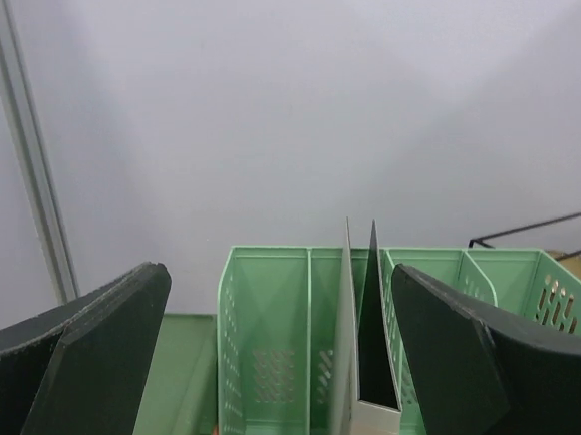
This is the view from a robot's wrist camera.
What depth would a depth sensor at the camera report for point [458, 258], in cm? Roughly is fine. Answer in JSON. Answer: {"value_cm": 41}
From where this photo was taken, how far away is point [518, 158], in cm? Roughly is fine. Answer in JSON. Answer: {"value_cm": 64}
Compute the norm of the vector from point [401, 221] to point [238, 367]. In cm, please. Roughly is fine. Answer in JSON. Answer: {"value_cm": 37}
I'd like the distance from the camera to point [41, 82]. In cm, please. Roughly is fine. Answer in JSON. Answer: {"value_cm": 56}
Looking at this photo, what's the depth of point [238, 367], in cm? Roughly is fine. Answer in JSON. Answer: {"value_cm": 45}
